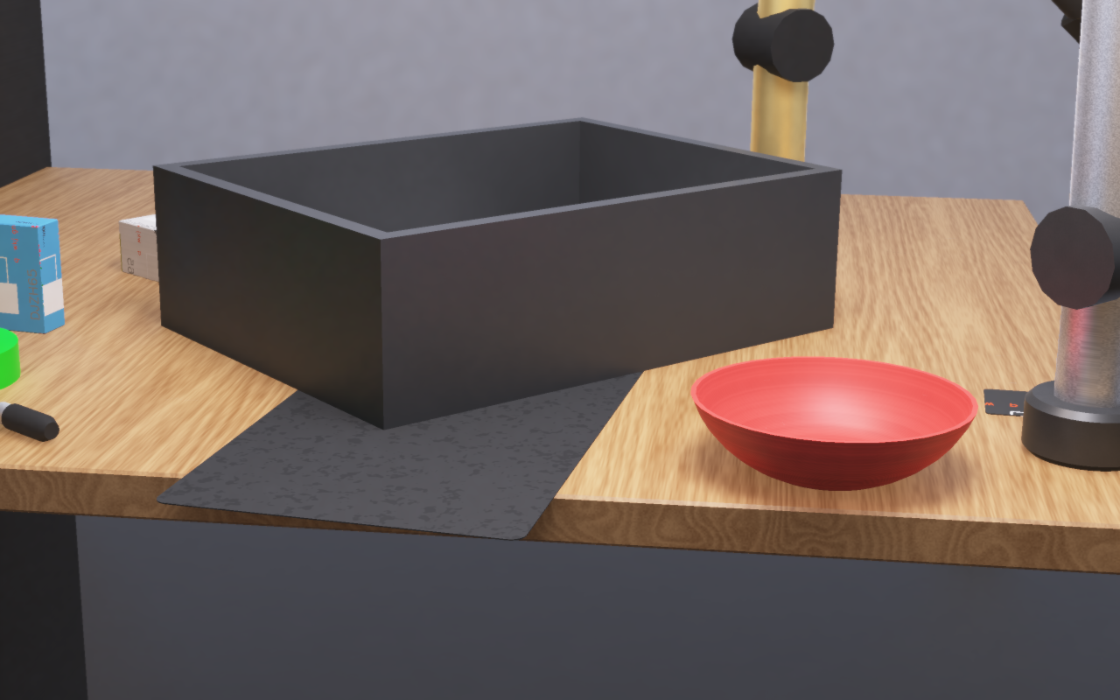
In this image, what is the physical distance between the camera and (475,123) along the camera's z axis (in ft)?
13.78

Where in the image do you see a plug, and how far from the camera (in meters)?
(28, 422), 1.076 meters

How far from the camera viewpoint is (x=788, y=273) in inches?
51.26

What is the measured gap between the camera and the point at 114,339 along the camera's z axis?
129.6 cm

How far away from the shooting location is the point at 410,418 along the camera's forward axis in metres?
1.12

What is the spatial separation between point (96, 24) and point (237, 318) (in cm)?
303.3

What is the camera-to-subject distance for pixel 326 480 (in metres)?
1.02

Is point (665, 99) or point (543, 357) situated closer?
point (543, 357)

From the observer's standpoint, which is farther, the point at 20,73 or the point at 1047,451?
the point at 20,73

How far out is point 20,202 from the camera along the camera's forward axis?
1.76 m

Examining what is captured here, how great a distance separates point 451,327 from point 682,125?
3.19m

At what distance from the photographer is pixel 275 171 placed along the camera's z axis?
134.6cm

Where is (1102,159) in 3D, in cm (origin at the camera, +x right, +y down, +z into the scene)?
(30.7, -10.8, 101.7)

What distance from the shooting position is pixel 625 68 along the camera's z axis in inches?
165.18

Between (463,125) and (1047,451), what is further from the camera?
(463,125)

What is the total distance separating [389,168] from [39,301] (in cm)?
28.7

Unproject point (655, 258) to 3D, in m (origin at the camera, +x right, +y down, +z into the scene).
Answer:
(0.065, -0.062, 1.216)

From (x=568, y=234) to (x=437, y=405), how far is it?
141 mm
